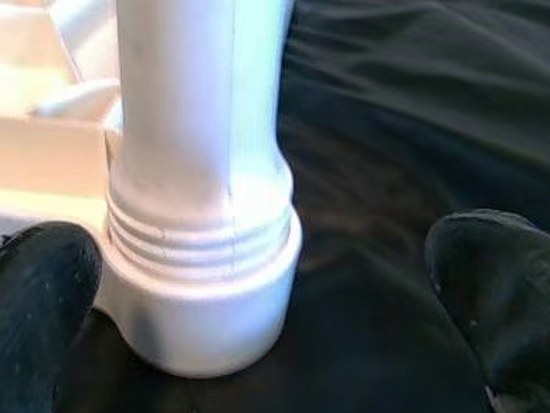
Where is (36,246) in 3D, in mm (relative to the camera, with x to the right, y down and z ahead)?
(-34, 6, 79)

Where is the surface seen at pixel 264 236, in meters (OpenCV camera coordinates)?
(-0.003, 0.007, 0.133)

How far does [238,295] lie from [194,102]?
4.8 centimetres

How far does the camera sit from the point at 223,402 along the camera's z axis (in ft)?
0.462

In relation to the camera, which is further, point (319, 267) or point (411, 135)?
point (411, 135)

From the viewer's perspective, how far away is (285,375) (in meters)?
0.149

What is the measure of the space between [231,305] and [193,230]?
0.072ft

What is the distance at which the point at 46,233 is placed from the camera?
3.31 inches

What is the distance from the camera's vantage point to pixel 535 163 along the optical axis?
25.4cm

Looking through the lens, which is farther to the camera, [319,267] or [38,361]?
[319,267]

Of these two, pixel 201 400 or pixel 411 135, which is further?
pixel 411 135

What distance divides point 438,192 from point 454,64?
154 mm

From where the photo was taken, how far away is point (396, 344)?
0.164 meters

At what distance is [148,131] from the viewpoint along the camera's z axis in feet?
0.382

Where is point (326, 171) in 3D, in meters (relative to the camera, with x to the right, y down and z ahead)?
(0.020, -0.015, 0.233)

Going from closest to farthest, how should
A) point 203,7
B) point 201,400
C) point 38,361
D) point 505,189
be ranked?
point 38,361 → point 203,7 → point 201,400 → point 505,189

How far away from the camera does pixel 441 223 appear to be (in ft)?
0.335

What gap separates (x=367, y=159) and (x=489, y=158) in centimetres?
5.5

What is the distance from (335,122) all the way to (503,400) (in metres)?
0.201

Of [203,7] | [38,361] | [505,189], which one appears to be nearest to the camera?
[38,361]

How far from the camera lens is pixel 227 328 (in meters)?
0.139

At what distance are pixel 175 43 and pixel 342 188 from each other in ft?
0.428

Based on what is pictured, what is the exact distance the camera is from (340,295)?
6.96 inches
